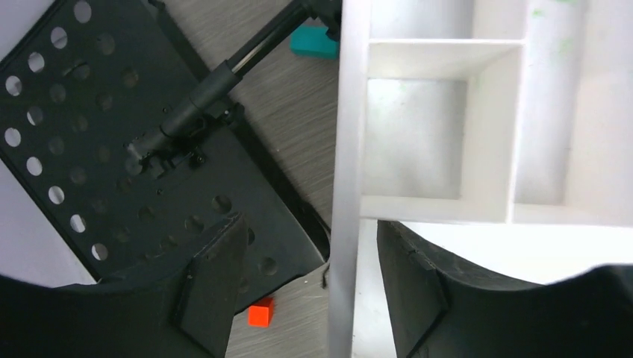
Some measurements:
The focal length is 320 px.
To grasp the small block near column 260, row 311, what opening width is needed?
About 28 millimetres

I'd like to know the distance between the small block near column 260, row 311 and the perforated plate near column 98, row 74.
About 326 millimetres

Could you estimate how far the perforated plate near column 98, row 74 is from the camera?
About 359 millimetres

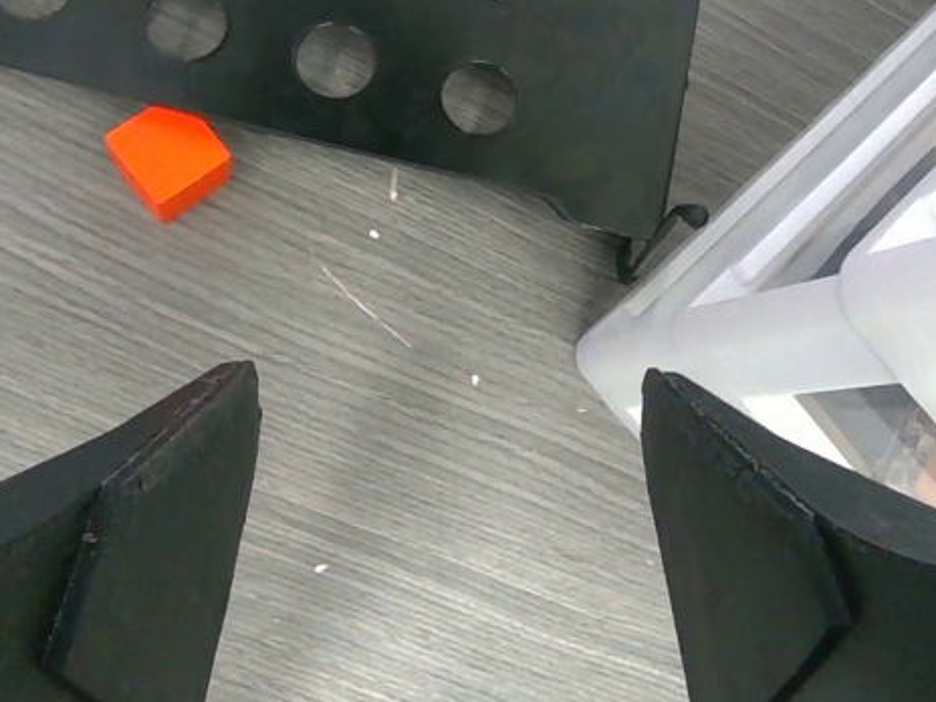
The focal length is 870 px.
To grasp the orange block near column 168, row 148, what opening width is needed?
About 26 millimetres

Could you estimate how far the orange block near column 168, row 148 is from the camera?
About 240 millimetres

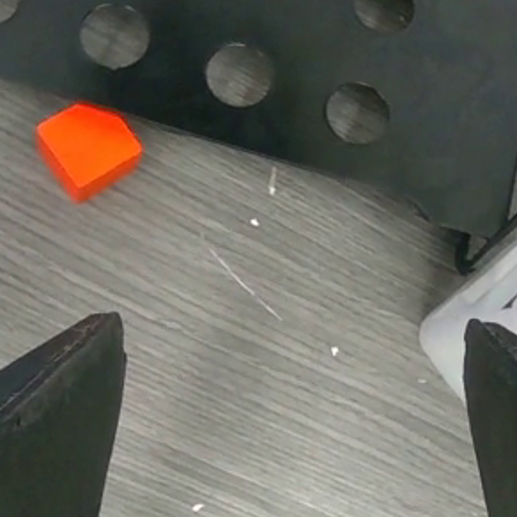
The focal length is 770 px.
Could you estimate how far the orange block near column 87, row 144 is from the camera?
About 247 millimetres

